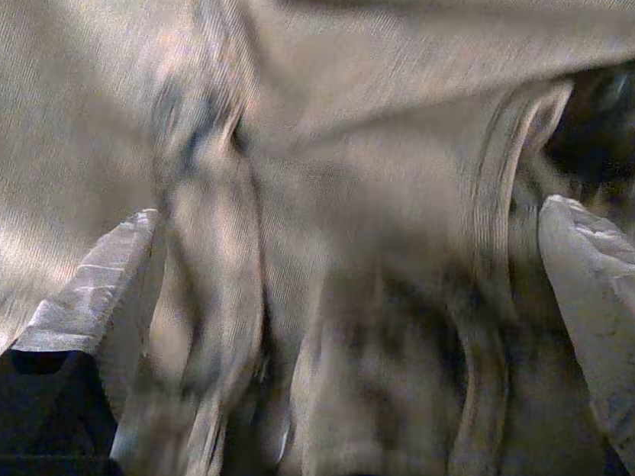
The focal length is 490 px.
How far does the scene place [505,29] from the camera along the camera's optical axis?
15.4 centimetres

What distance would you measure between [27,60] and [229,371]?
13.1cm

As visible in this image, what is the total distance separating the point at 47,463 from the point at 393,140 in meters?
0.139

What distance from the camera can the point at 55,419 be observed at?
0.067m

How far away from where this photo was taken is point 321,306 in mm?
179

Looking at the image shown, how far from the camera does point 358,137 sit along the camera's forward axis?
172 mm

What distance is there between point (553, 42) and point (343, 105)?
0.223ft

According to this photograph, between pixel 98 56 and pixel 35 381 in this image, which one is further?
pixel 98 56

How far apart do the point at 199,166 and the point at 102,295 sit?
119mm

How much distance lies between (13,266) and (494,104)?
0.168 m

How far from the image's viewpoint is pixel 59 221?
0.169 meters

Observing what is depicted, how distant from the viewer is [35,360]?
0.247 feet

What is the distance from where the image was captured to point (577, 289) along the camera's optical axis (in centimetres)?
9.8

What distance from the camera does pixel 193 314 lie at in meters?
0.188

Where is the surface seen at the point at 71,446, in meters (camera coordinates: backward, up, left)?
(-0.072, -0.031, 0.036)

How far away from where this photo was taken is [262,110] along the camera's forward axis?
191 millimetres

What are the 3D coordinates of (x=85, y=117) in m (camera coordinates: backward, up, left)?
(-0.182, 0.045, 0.087)

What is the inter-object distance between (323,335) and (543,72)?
109 mm

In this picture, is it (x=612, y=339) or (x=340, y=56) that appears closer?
(x=612, y=339)

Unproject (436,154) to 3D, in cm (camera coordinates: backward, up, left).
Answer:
(-16.5, 2.8, -3.9)

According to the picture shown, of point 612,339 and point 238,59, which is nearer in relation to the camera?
point 612,339
